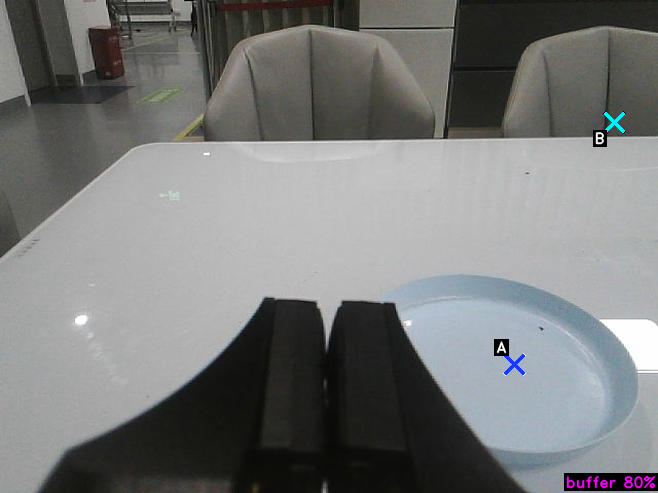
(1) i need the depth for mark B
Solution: 105.6 cm
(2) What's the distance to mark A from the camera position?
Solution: 37.1 cm
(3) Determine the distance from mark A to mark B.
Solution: 88.0 cm
